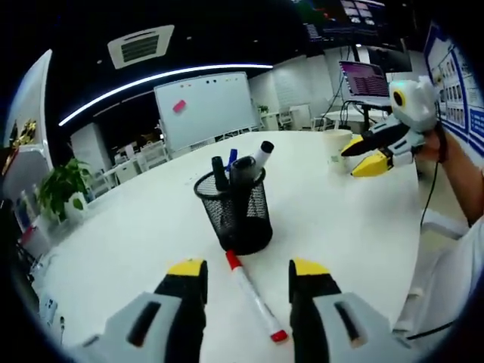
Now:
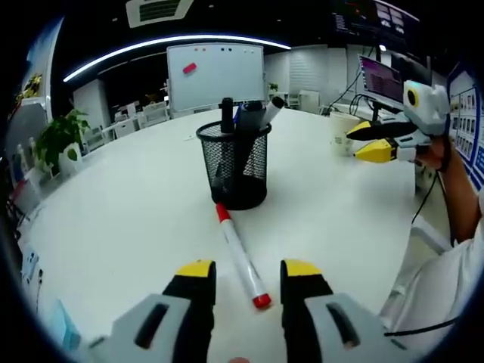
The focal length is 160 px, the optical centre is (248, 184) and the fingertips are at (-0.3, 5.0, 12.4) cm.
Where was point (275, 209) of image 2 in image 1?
[283, 245]
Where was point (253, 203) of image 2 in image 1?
[261, 245]
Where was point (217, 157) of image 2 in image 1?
[218, 211]
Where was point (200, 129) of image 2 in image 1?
[198, 184]
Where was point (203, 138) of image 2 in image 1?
[201, 197]
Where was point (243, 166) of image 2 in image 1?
[245, 211]
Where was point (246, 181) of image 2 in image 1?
[250, 227]
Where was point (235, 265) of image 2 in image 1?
[251, 307]
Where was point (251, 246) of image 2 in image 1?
[264, 289]
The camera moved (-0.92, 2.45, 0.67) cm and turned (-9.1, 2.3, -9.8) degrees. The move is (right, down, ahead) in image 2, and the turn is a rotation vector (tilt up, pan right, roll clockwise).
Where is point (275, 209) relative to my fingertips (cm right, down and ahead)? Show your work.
In image 1: (283, 245)
Lens distortion: too large to triangulate
Estimated depth ≈ 20.2 cm
Right of the camera = (x - centre x) · depth / focal length = (275 - 248) · 20.2 / 160 = 3.4 cm
Down from the camera = (y - centre y) · depth / focal length = (209 - 184) · 20.2 / 160 = 3.2 cm
From the fingertips = (right, down, depth) - fingertips = (3.4, 3.2, 20.2) - (-0.3, 5.0, 12.4) = (3.7, -1.8, 7.8) cm
Would closing now pinch that exact spot? no
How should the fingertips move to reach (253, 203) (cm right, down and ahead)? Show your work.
In image 1: (261, 245)
Lens distortion: too large to triangulate
Estimated depth ≈ 20.6 cm
Right of the camera = (x - centre x) · depth / focal length = (253 - 248) · 20.6 / 160 = 0.6 cm
Down from the camera = (y - centre y) · depth / focal length = (203 - 184) · 20.6 / 160 = 2.4 cm
From the fingertips = (right, down, depth) - fingertips = (0.6, 2.4, 20.6) - (-0.3, 5.0, 12.4) = (0.9, -2.6, 8.2) cm
Would closing now pinch that exact spot? no
